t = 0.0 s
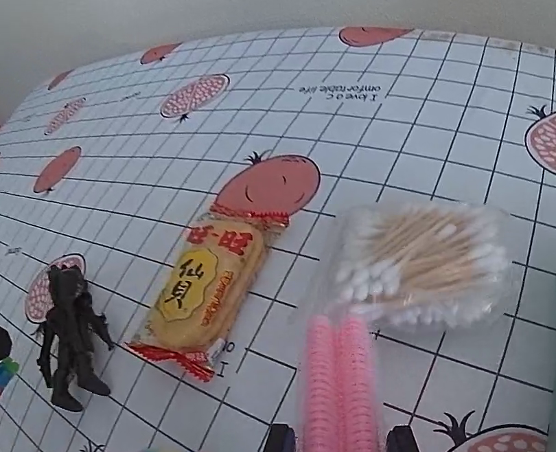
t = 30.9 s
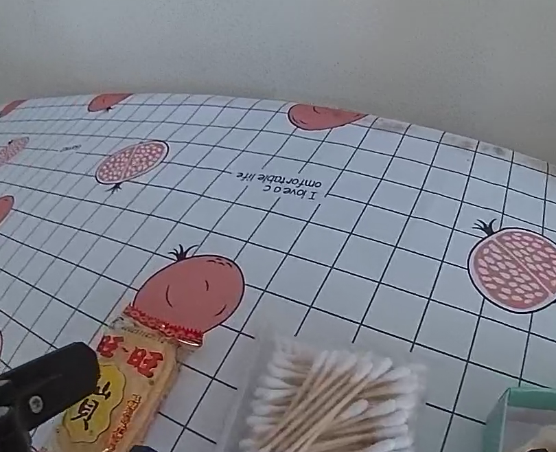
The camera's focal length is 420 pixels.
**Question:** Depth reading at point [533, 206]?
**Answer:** 25.2 centimetres.

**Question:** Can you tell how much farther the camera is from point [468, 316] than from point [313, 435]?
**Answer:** 5.3 centimetres.

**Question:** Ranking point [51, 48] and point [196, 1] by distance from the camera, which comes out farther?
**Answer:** Point [51, 48].

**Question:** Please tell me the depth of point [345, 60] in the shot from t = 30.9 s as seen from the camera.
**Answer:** 40.2 centimetres.

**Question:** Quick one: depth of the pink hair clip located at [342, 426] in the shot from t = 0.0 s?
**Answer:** 11.7 centimetres.

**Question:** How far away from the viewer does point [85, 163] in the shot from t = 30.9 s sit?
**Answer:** 38.6 centimetres.

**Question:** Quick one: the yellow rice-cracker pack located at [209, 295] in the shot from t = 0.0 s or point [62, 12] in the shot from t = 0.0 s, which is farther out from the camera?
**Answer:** Point [62, 12] in the shot from t = 0.0 s.

